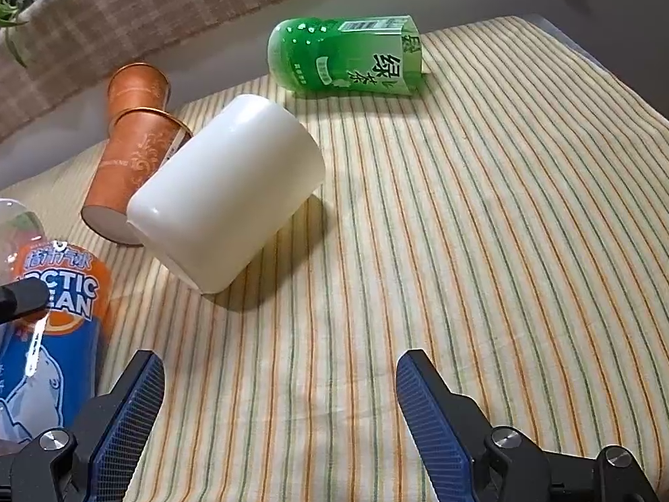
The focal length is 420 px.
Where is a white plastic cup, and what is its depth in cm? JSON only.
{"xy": [238, 181], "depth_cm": 19.9}
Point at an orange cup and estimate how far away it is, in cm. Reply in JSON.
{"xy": [147, 135], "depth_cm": 27.7}
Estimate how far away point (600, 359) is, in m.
0.131
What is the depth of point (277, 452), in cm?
16.2
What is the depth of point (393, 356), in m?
0.173
